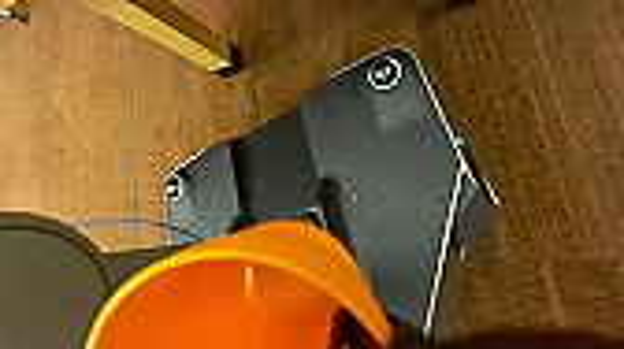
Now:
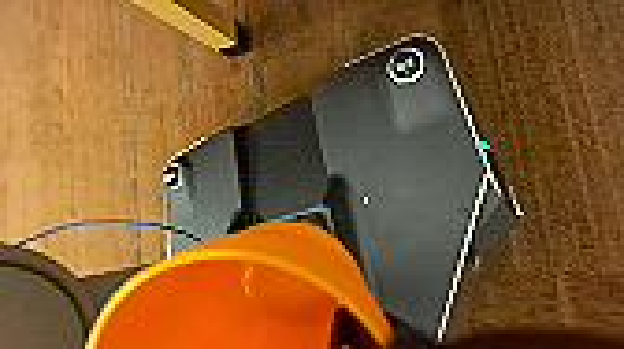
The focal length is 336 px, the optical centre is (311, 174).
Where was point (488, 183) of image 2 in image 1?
[464, 174]
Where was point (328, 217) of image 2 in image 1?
[321, 215]
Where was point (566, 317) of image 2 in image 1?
[554, 305]
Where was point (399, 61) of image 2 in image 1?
[377, 69]
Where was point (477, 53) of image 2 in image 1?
[452, 63]
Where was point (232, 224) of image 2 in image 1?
[231, 227]
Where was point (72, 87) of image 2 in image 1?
[73, 112]
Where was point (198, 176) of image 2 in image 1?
[197, 186]
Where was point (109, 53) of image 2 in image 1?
[109, 79]
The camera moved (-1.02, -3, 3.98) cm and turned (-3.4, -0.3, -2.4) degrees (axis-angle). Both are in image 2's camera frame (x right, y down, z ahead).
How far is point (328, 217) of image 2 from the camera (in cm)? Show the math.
Match in image 1: (321, 215)
Lens distortion: small
Without the rotation = (321, 215) rotated by (3.4, 0.3, 2.4) degrees = (321, 195)
Shift in y = 195 - 217 = -22 px
Pixels from centre = 195 - 174 = 21 px
Depth = (focal length × move down - pixels from centre × move ahead) / shift = (336 × (-3) - 21 × 3.98) / (-22) = (-1008 - 83.58) / (-22) = -1091.58 / (-22) = 49.6 cm
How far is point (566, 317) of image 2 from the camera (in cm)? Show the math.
Match in image 1: (554, 305)
Lens distortion: small
Without the rotation = (554, 305) rotated by (3.4, 0.3, 2.4) degrees = (546, 293)
Shift in y = 293 - 317 = -24 px
Pixels from centre = 293 - 174 = 119 px
Depth = (focal length × move down - pixels from centre × move ahead) / shift = (336 × (-3) - 119 × 3.98) / (-24) = (-1008 - 473.62) / (-24) = -1481.62 / (-24) = 61.7 cm
